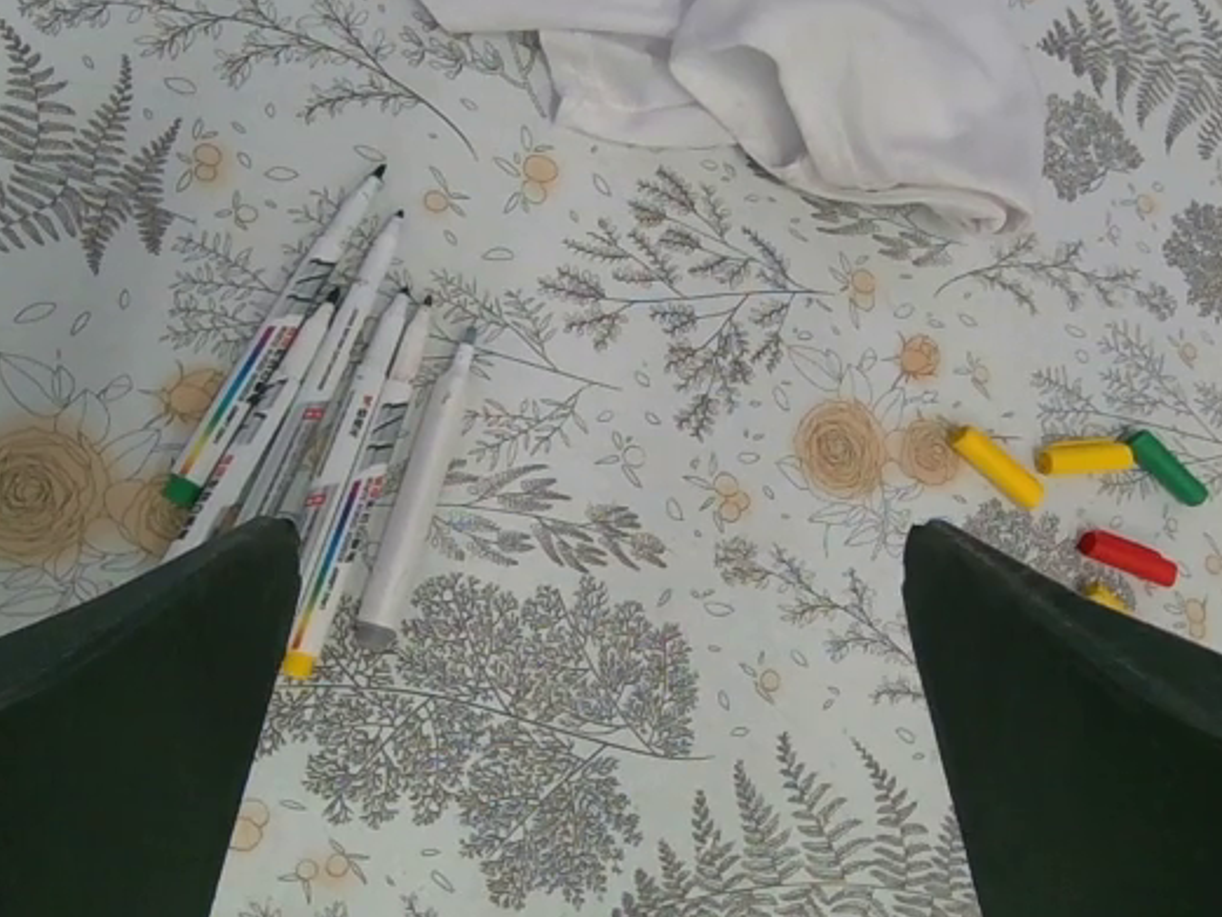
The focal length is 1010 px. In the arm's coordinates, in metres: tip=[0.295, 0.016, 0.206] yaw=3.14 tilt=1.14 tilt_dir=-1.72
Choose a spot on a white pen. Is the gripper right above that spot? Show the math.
White pen: at (381, 610)
Going straight down, the gripper lands at: (426, 604)
Gap right in the image ≈ -0.016 m
Gap up in the image ≈ -0.003 m
Image right, in the arm's axes = (cos(yaw), sin(yaw)) = (cos(3.14), sin(3.14)) = (-1.000, 0.002)
Image up, in the arm's axes = (-sin(yaw), cos(yaw)) = (-0.002, -1.000)
Move = gap right · image right + gap up · image up = -0.016 · (-1.000, 0.002) + (-0.003) · (-0.002, -1.000) = (0.016, 0.003) m
Goal = tip + move = (0.295, 0.016) + (0.016, 0.003) = (0.311, 0.019) m
Length of the move = √(0.016² + 0.003²) = 0.016 m
Lined up (within 0.02 m)? 0.016 < 0.02, so yes
